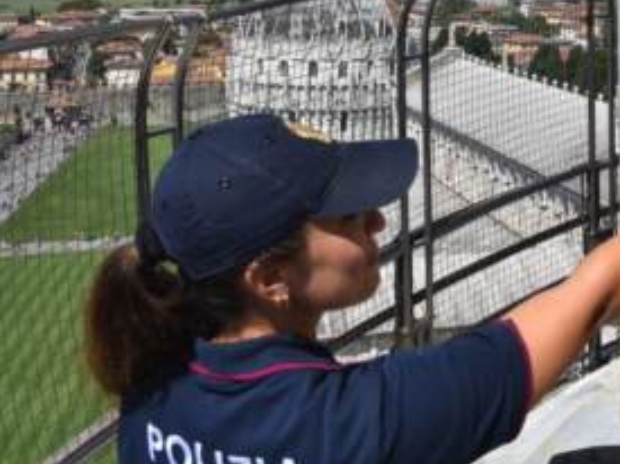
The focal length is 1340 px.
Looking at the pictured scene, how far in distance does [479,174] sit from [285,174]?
4527mm

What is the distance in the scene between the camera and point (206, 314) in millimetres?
1924

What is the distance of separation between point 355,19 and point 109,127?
3.56m

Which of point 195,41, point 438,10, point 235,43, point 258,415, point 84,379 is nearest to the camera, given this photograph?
point 258,415

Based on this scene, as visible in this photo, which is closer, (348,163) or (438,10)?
(348,163)

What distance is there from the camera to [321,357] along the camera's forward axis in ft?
6.11

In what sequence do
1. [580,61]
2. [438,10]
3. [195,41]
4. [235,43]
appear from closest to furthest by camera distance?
[195,41]
[235,43]
[438,10]
[580,61]

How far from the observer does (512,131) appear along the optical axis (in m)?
6.34

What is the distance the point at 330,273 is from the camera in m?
1.89

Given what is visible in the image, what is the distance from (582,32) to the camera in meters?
6.28

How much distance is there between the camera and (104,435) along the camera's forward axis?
367cm

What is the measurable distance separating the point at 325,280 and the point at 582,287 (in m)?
0.36

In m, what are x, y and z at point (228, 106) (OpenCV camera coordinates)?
(-0.25, -0.38, 4.10)

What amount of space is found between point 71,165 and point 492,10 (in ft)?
9.11

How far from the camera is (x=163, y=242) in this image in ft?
6.16

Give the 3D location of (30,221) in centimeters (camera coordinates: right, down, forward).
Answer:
(-64, -2, 311)

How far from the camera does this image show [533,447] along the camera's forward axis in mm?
4859

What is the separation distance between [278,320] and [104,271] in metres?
0.32

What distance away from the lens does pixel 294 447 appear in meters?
1.71

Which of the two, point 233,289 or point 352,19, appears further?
point 352,19

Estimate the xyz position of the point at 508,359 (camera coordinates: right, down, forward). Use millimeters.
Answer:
(260, 167, 1739)

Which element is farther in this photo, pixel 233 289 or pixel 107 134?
pixel 107 134

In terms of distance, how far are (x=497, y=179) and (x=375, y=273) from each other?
4.37 metres
